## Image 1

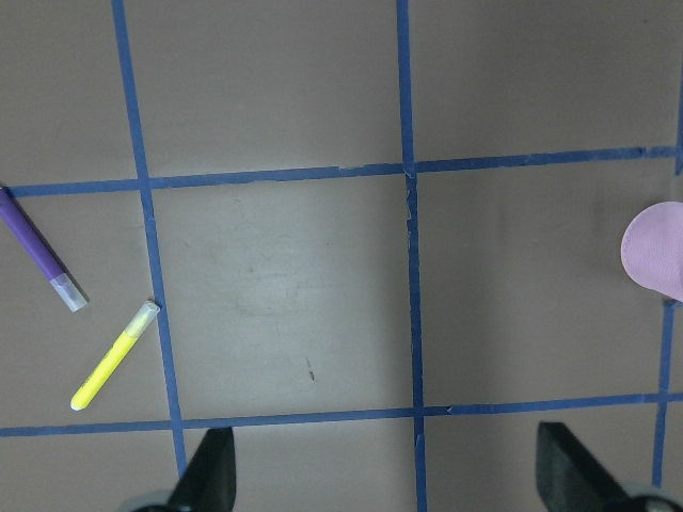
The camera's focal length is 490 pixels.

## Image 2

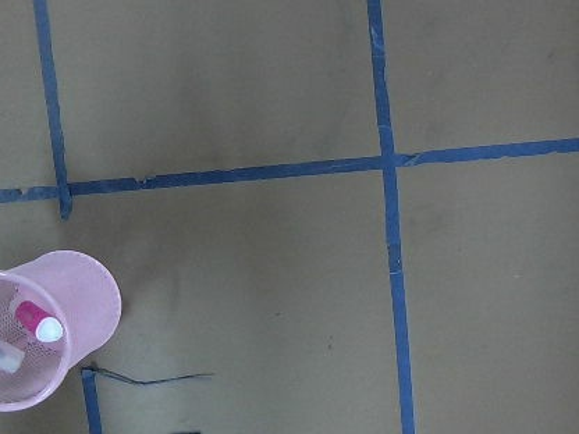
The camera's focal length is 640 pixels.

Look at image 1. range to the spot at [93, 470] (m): 0.507
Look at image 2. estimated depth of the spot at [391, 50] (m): 0.463
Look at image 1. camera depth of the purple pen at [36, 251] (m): 0.453
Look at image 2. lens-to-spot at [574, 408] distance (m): 0.483
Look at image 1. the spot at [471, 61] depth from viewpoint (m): 0.423
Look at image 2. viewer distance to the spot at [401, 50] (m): 0.462
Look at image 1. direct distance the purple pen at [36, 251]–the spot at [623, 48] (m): 0.551
